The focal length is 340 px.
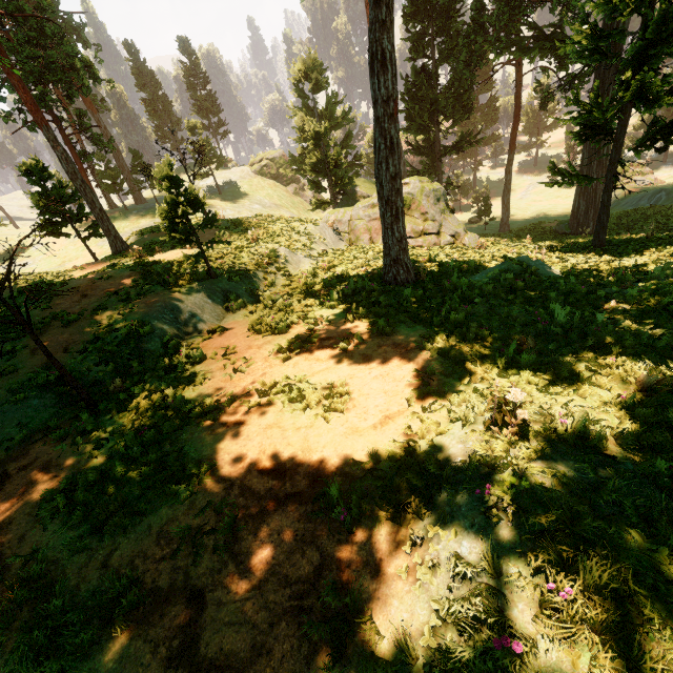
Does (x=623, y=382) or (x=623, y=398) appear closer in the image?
(x=623, y=398)

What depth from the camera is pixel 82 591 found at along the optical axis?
154 inches

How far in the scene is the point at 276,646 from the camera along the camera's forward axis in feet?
10.3

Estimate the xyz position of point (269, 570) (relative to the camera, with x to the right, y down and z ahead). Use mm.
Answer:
(-745, 2610, 3754)

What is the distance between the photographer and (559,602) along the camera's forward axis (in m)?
2.34

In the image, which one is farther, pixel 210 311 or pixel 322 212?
pixel 322 212

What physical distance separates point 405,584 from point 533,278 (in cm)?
948

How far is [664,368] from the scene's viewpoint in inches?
190

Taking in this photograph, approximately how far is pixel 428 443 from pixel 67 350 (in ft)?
29.1

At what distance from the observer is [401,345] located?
7.15m

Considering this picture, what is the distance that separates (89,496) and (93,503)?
0.34ft

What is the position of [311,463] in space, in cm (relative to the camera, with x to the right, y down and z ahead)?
(-36, 185, 493)

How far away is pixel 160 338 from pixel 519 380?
8.66 metres

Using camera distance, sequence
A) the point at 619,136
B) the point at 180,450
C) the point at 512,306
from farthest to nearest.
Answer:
the point at 619,136
the point at 512,306
the point at 180,450

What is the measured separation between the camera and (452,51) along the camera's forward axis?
28391 mm

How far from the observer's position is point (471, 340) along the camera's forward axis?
22.1 ft

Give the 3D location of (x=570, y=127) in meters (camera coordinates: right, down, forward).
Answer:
(45.85, -40.90, 65.94)

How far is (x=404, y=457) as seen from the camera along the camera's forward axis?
4613 millimetres

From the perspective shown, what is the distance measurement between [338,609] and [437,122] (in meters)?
38.2

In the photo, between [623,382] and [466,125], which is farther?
[466,125]

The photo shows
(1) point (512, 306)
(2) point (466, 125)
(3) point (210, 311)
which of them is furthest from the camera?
(2) point (466, 125)

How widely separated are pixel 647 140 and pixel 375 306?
13366 millimetres

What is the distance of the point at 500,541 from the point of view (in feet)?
9.82
